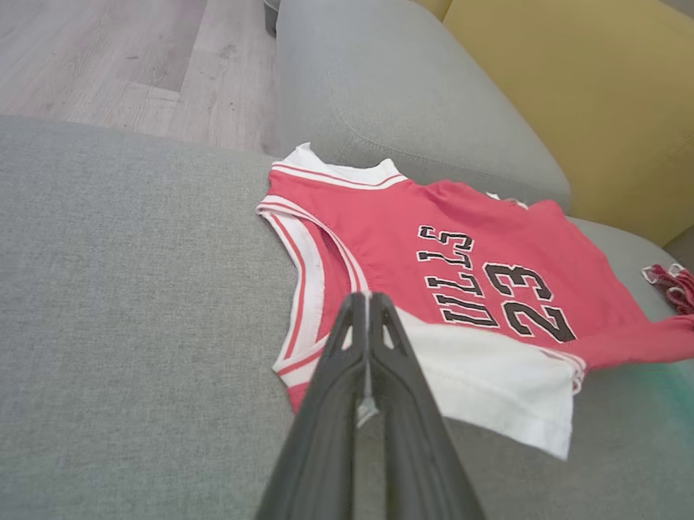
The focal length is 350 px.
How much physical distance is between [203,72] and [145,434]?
1246 millimetres

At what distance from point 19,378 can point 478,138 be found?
27.01 inches

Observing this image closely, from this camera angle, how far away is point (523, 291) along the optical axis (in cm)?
33.5

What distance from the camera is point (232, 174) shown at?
13.41 inches

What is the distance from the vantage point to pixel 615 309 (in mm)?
364

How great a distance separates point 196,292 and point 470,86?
2.637 feet

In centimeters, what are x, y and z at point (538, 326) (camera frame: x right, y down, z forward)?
(17.3, 6.0, 30.7)

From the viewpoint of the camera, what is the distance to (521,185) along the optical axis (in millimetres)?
653

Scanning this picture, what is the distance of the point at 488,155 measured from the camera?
63.3 cm

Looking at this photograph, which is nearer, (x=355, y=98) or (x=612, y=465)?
(x=612, y=465)

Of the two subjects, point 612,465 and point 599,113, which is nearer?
point 612,465

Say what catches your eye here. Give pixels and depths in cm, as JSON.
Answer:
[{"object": "rounded yellow cushion", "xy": [625, 93], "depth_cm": 69.6}]

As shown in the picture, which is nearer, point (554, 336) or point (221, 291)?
point (221, 291)

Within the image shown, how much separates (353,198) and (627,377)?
1.038 ft

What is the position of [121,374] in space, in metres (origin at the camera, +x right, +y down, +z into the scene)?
(-0.121, 0.062, 0.191)

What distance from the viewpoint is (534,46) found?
94.2cm

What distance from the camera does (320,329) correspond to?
237 mm

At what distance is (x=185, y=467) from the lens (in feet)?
0.563
